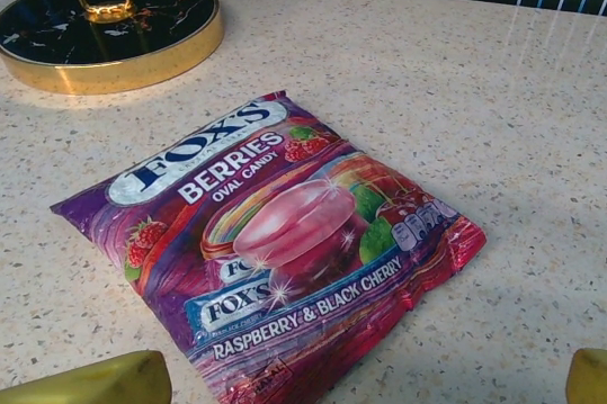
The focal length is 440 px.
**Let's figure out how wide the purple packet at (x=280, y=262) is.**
Measured across, the purple packet at (x=280, y=262) comes to 0.113 m.

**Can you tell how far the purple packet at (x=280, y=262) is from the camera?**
From the look of it, the purple packet at (x=280, y=262) is 0.165 m from the camera.

